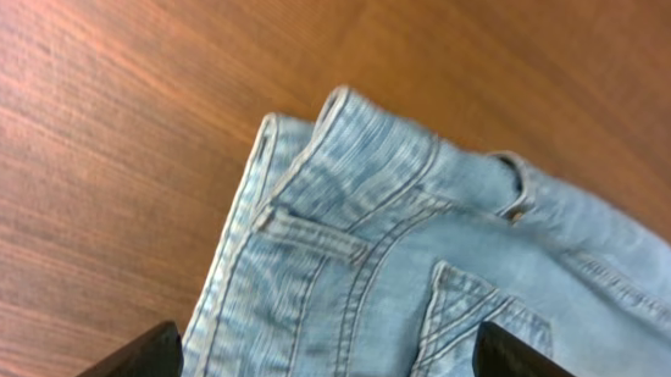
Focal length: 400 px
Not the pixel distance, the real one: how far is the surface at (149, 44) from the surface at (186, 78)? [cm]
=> 2.0 cm
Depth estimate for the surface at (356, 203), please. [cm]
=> 19.7 cm
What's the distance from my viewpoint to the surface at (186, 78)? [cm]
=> 17.7 cm
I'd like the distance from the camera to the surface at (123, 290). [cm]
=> 16.8 cm
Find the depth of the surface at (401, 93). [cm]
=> 21.8 cm
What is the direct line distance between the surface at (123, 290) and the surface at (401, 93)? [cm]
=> 16.7 cm
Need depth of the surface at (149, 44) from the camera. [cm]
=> 17.1 cm
